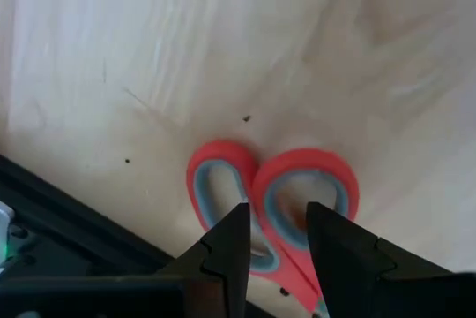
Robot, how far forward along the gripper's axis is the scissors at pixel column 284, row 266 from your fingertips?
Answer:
0.7 cm
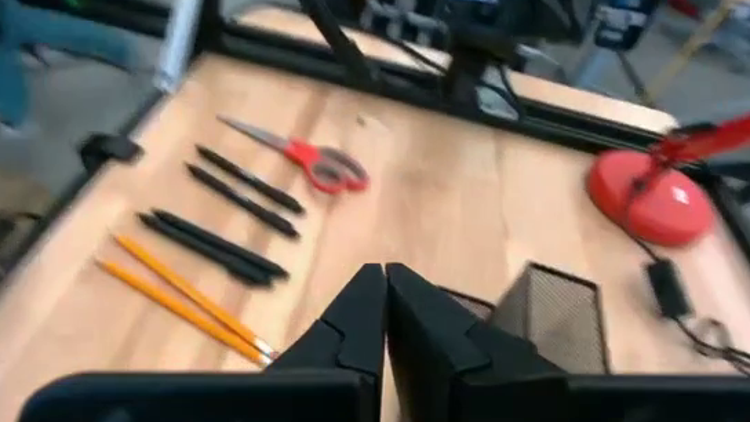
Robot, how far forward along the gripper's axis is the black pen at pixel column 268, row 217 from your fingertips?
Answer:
30.9 cm
